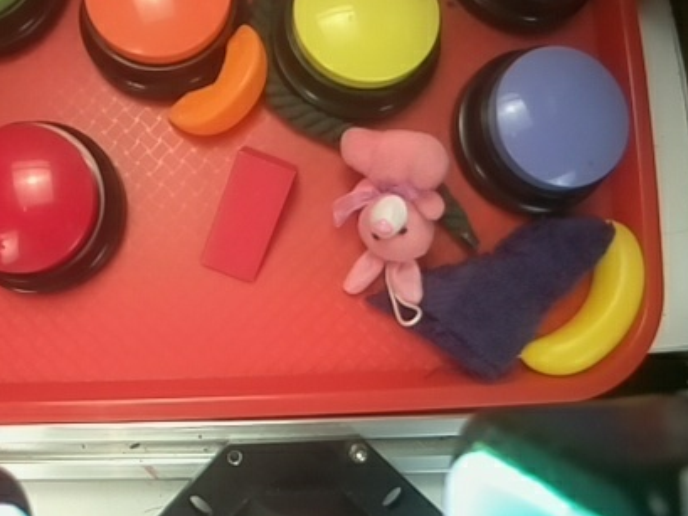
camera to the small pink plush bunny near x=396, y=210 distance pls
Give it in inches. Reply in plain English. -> The depth is 10.2 inches.
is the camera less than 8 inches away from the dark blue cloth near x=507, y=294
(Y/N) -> N
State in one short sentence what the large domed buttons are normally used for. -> They are normally pressed to trigger something, such as a sound or a signal.
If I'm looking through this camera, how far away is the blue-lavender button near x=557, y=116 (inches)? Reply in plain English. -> Its depth is about 11.3 inches.
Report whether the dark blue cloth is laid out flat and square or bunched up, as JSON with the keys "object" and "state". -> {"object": "dark blue cloth", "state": "bunched up"}
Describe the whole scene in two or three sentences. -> A red tray holds several round, domed buttons in different colours, each on a black base. Among them lie a pink plush toy, a dark blue cloth, a red block, a toy banana, an orange curved piece and something dark and rope-like. Dark equipment and a metal rail are visible below the tray.
